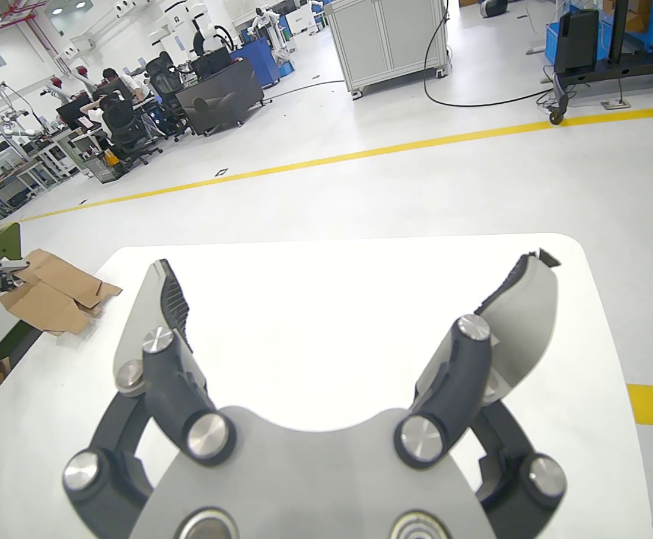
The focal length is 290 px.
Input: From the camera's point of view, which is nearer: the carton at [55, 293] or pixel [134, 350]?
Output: pixel [134, 350]
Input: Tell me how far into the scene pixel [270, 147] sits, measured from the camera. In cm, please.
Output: 248.9 cm
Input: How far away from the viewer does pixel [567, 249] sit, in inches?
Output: 12.9 in
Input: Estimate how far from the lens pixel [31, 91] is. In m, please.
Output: 4.071 m
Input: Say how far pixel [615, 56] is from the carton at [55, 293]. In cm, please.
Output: 264.5 cm
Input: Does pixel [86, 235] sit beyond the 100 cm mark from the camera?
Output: yep
